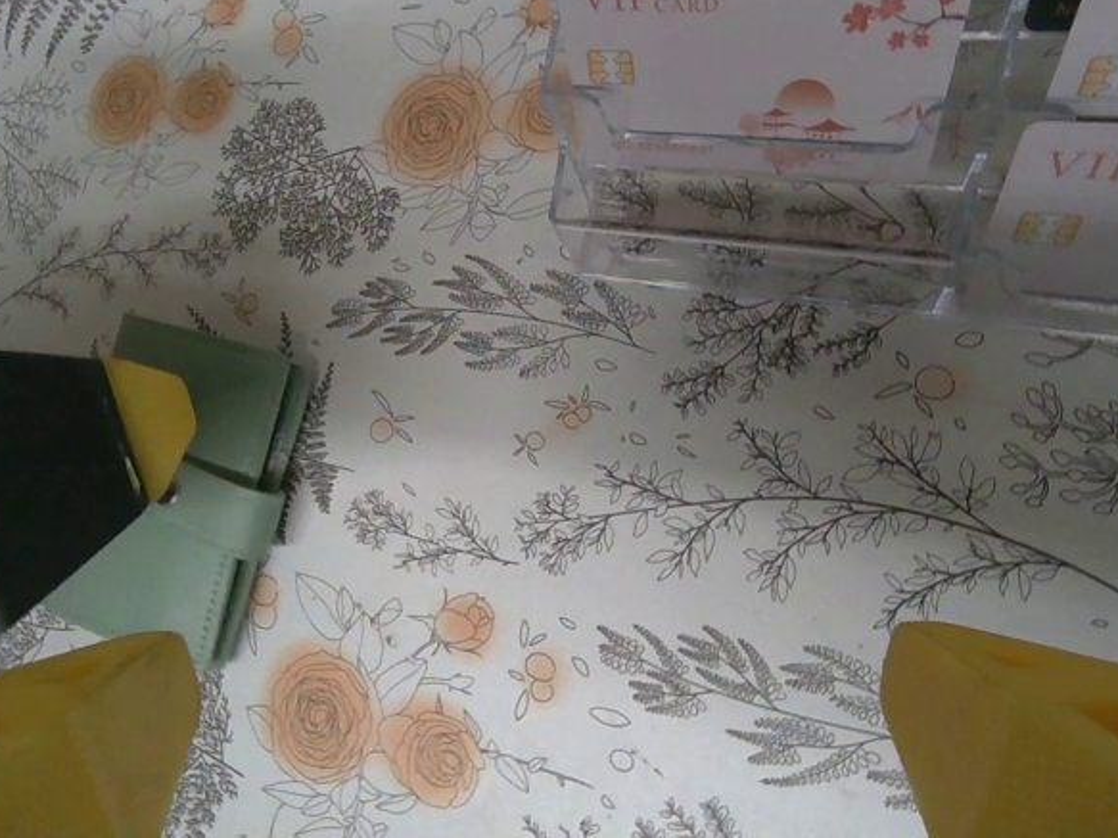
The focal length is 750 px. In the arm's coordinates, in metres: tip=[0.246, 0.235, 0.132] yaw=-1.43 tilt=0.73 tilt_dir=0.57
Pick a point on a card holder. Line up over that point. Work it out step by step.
Card holder: at (202, 495)
Going straight down, the gripper lands at: (689, 595)
Gap right in the image ≈ -0.142 m
Gap up in the image ≈ 0.030 m
Image right, in the arm's axes = (cos(yaw), sin(yaw)) = (cos(-1.43), sin(-1.43)) = (0.140, -0.990)
Image up, in the arm's axes = (-sin(yaw), cos(yaw)) = (0.990, 0.140)
Move = gap right × image right + gap up × image up = -0.142 × (0.140, -0.990) + 0.030 × (0.990, 0.140) = (0.010, 0.145) m
Target = tip + move = (0.246, 0.235) + (0.010, 0.145) = (0.256, 0.380) m
Distance to move = √(0.010² + 0.145²) = 0.145 m
Lined up before the move (within 0.02 m)? 0.145 ≥ 0.02, so no
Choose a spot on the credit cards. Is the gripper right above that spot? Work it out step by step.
Credit cards: at (756, 23)
Going straight down, the gripper lands at: (689, 595)
Gap right in the image ≈ 0.033 m
Gap up in the image ≈ 0.123 m
Image right, in the arm's axes = (cos(yaw), sin(yaw)) = (cos(-1.43), sin(-1.43)) = (0.140, -0.990)
Image up, in the arm's axes = (-sin(yaw), cos(yaw)) = (0.990, 0.140)
Move = gap right × image right + gap up × image up = 0.033 × (0.140, -0.990) + 0.123 × (0.990, 0.140) = (0.126, -0.015) m
Target = tip + move = (0.246, 0.235) + (0.126, -0.015) = (0.372, 0.220) m
Distance to move = √(0.126² + (-0.015)²) = 0.127 m
Lined up (within 0.02 m)? 0.127 ≥ 0.02, so no
